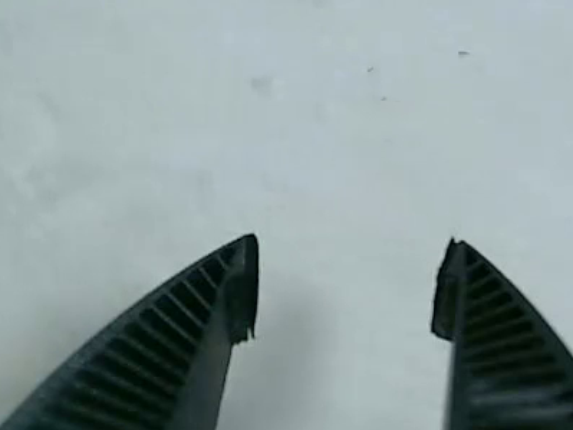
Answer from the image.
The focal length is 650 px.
Comparing the point at (305,427) with the point at (336,110), the object at greater depth is the point at (336,110).
In this image, the depth of the point at (443,357) is roughly 16.4 centimeters.
The camera is separated from the point at (552,163) by 18.0 centimeters.
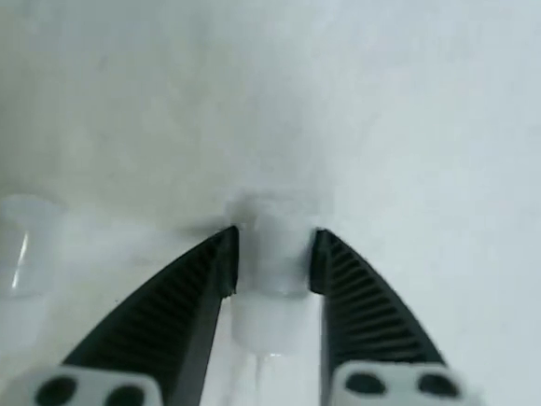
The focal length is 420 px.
In this image, the depth of the point at (267,62) is roughly 11.4 centimeters.
The camera is separated from the point at (396,60) by 11.7 centimeters.
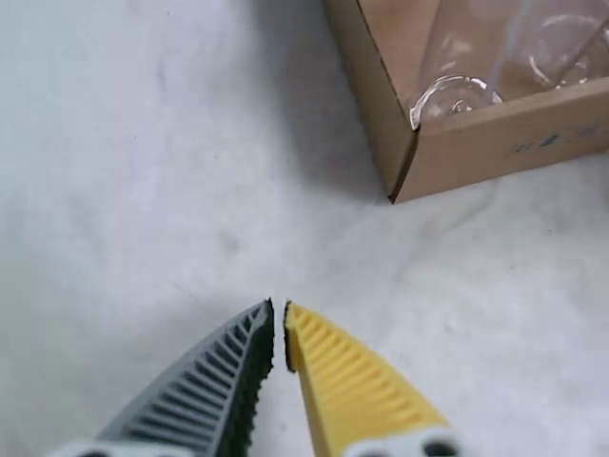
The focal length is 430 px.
In this image, the depth of the point at (257,149) is roughly 19.6 centimeters.
The camera is separated from the point at (255,135) by 19.8 centimeters.
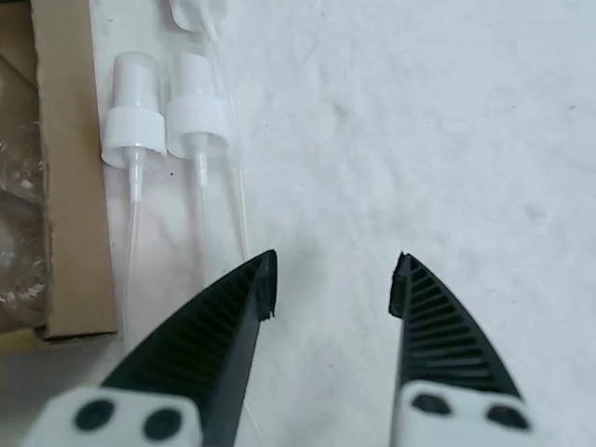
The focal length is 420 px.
In this image, the depth of the point at (232,335) is roughly 10.0 centimeters.
The camera is separated from the point at (275,124) by 18.2 centimeters.
